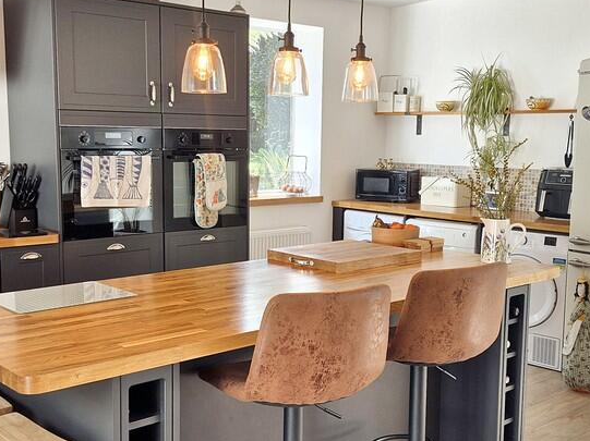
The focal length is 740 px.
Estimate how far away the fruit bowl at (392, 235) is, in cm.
353.4
